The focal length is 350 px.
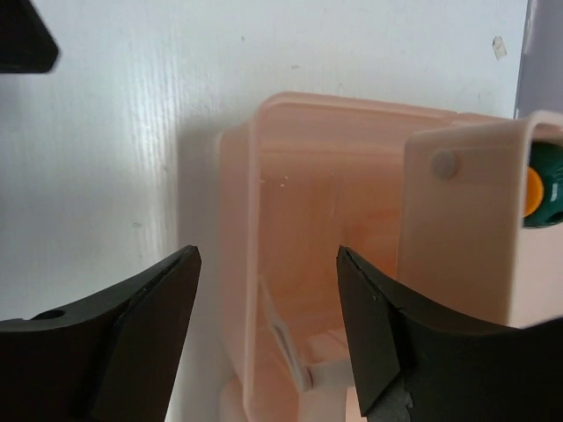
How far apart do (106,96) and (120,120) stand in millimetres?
18

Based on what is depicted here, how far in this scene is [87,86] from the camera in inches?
9.26

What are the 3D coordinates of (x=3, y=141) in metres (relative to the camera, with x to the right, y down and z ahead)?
(-0.179, -0.048, 0.219)

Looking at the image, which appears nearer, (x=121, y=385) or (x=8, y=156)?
(x=121, y=385)

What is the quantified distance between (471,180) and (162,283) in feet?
0.34

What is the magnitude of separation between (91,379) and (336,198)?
30.2 cm

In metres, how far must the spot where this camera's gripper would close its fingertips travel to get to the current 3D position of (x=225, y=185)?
0.15

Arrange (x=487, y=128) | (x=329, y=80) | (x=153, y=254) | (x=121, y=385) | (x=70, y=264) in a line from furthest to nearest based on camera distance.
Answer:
(x=329, y=80)
(x=153, y=254)
(x=70, y=264)
(x=487, y=128)
(x=121, y=385)

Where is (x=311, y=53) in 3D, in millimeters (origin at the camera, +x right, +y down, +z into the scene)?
(27, -148, 311)

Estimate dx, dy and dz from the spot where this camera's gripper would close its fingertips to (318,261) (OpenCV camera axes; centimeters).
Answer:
(4.4, 3.0, 20.4)

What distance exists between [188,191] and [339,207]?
0.15 m

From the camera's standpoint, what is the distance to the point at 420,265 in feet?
0.44

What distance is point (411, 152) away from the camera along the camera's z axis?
13.5 cm

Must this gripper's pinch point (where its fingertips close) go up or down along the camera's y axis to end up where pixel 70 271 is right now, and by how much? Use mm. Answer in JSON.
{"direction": "down", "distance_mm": 24}

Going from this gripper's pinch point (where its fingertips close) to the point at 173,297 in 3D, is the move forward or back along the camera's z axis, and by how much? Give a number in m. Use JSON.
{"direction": "back", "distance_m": 0.033}

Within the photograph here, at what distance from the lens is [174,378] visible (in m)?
0.12

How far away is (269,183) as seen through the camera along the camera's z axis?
313 millimetres

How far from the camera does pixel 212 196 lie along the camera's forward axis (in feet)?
0.95

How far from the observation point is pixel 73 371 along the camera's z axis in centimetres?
6.1

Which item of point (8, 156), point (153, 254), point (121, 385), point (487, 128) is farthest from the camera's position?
point (153, 254)

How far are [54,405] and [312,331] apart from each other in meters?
0.32

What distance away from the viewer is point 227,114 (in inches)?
11.21

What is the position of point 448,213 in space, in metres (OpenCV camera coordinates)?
(0.059, -0.001, 0.121)

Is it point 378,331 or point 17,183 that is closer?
point 378,331

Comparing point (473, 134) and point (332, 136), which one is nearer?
point (473, 134)

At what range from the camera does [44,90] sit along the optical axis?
0.22 metres

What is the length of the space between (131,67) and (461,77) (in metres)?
0.37
